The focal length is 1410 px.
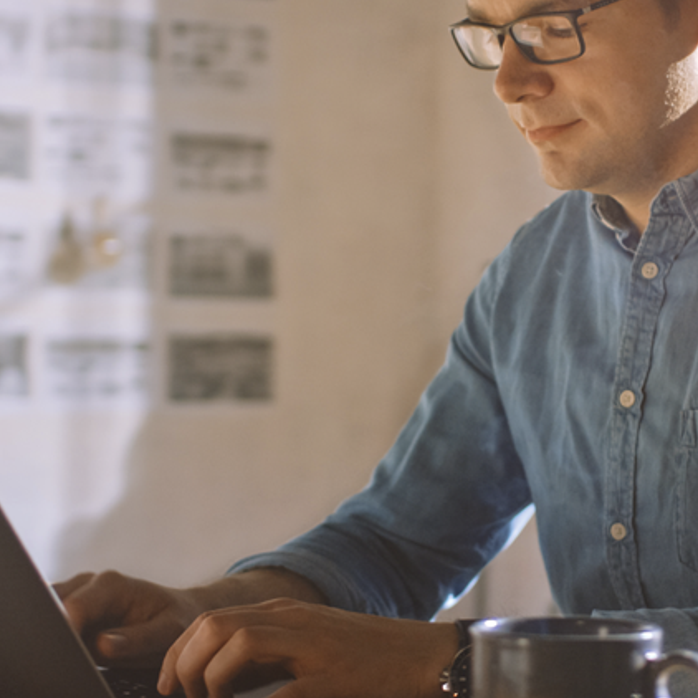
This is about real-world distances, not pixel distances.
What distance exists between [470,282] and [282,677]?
111 inches

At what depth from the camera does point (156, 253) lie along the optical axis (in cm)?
346

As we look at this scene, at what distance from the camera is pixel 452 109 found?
3736mm

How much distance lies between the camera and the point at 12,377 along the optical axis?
3306 millimetres

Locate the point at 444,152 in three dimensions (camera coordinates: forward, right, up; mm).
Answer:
(3763, 256, 527)

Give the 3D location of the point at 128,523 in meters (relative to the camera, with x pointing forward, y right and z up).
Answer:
(3.41, -0.53, -0.42)

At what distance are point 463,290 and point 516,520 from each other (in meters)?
2.32

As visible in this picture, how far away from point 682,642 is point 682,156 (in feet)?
1.75

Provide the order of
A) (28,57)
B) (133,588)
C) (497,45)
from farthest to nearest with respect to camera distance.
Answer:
(28,57), (497,45), (133,588)

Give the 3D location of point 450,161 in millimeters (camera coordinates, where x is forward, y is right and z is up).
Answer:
(3733, 271, 501)

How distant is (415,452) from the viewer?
1.32 m

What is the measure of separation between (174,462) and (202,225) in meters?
0.59

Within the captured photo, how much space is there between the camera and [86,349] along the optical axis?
11.1ft

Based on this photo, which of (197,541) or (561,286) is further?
(197,541)

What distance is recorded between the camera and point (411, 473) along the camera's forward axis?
131 cm

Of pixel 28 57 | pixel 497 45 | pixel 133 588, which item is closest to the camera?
pixel 133 588

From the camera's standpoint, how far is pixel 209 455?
350 centimetres

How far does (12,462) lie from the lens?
3.29 meters

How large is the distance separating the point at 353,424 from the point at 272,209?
1.96 ft

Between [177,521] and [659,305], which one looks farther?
[177,521]

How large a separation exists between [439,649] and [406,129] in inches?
118

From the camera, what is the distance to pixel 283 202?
358 cm
